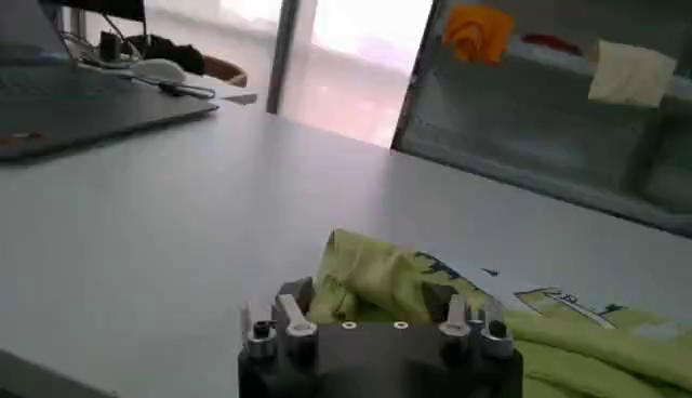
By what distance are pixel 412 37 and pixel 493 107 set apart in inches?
19.58

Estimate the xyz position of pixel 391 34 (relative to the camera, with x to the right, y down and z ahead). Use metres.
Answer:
(0.205, -0.775, 1.629)

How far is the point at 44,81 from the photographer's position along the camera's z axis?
467 millimetres

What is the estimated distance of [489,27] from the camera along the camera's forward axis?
1.030 meters

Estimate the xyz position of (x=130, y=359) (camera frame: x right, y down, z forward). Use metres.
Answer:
(-0.094, 0.067, 0.153)

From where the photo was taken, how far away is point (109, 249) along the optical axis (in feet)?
0.707

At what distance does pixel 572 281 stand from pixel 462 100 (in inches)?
49.26

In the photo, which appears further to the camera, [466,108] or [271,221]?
[466,108]

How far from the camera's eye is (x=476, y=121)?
57.92 inches

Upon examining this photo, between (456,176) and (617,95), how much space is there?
774 millimetres

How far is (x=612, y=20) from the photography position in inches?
50.86

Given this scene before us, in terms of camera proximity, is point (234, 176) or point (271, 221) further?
point (234, 176)

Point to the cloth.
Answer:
[393,283]

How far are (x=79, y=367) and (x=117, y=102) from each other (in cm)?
42.6

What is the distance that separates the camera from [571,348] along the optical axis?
0.729 feet

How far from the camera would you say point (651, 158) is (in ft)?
4.337

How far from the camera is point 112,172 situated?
308 mm

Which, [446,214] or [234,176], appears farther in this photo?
[446,214]
